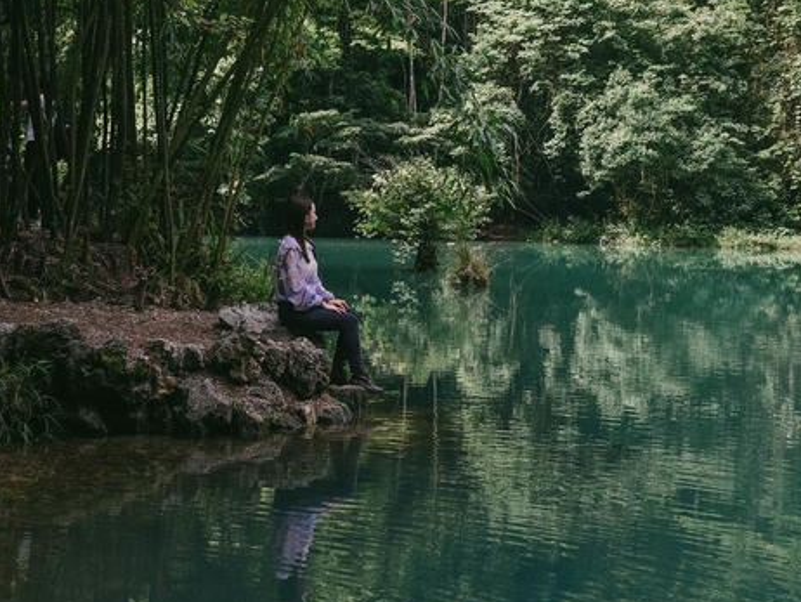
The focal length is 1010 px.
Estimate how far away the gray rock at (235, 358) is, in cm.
523.0
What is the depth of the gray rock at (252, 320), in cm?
593.4
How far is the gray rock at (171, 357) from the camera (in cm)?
509.0
